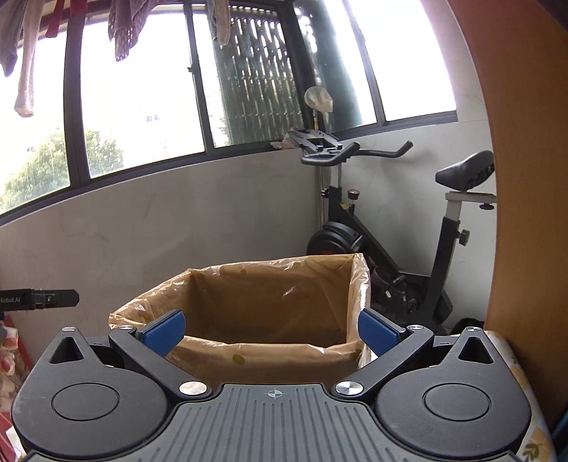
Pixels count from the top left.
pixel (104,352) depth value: 7.3 cm
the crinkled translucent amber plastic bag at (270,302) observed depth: 39.6 cm
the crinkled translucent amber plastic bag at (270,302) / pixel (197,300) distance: 12.9 cm
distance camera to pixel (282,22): 146.9 cm
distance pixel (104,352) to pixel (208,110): 154.9 cm
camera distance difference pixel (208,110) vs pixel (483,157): 81.9 cm
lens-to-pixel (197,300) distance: 43.2 cm
